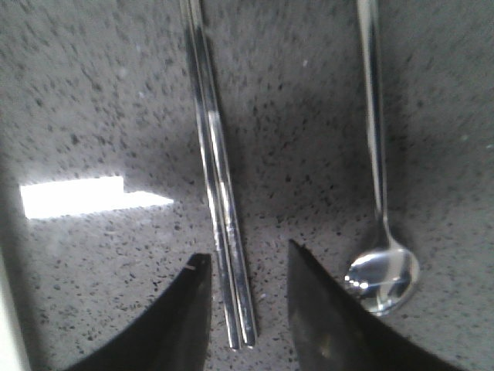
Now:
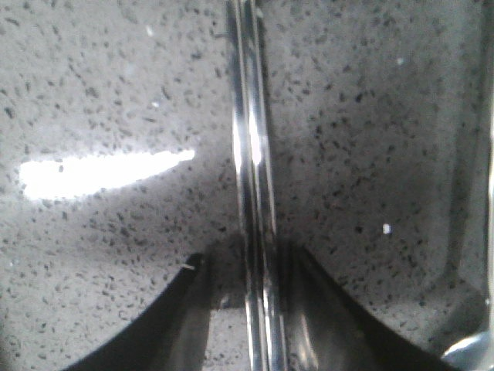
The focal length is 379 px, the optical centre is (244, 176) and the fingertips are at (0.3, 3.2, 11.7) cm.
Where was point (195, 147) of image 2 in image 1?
[170, 123]
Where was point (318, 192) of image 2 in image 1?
[258, 153]
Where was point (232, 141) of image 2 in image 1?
[196, 118]
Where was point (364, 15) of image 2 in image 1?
[280, 32]
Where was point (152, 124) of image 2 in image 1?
[139, 108]
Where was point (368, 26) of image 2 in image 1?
[283, 39]
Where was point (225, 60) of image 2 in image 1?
[187, 64]
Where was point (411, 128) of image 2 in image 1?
[317, 106]
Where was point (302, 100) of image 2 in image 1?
[242, 90]
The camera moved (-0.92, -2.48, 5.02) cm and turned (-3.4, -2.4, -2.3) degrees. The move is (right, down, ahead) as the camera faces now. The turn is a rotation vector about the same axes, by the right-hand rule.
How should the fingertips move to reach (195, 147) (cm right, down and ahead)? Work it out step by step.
Match in image 1: (170, 123)
Lens distortion: small
Corrected for the turn = (170, 123) rotated by (3.4, 2.4, 2.3) degrees = (188, 98)
Parallax in y = 98 - 147 = -49 px
Pixels from centre = 98 - 176 = -78 px
Depth = (focal length * move down - pixels from centre * move ahead) / parallax = (379 * (-2.48) - (-78) * 5.02) / (-49) = (-939.92 - (-391.56)) / (-49) = -548.36 / (-49) = 11.2 cm
Right of the camera = (x - centre x) * depth / focal length = (195 - 244) * 11.2 / 379 = -1.4 cm
Down from the camera = (y - centre y) * depth / focal length = (147 - 176) * 11.2 / 379 = -0.9 cm
From the fingertips = (right, down, depth) - fingertips = (-1.4, -0.9, 11.2) - (0.3, 3.2, 11.7) = (-1.7, -4.1, -0.5) cm
Would the fingertips close on that exact spot? no
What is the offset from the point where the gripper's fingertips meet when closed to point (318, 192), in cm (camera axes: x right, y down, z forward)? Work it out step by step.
Match in image 1: (258, 153)
Lens distortion: small
Corrected for the turn = (258, 153) rotated by (3.4, 2.4, 2.3) degrees = (275, 131)
Parallax in y = 131 - 192 = -61 px
Pixels from centre = 131 - 176 = -45 px
Depth = (focal length * move down - pixels from centre * move ahead) / parallax = (379 * (-2.48) - (-45) * 5.02) / (-61) = (-939.92 - (-225.9)) / (-61) = -714.02 / (-61) = 11.7 cm
Right of the camera = (x - centre x) * depth / focal length = (318 - 244) * 11.7 / 379 = 2.3 cm
Down from the camera = (y - centre y) * depth / focal length = (192 - 176) * 11.7 / 379 = 0.5 cm
From the fingertips = (right, down, depth) - fingertips = (2.3, 0.5, 11.7) - (0.3, 3.2, 11.7) = (2.0, -2.7, 0.0) cm
Would the fingertips close on that exact spot? no
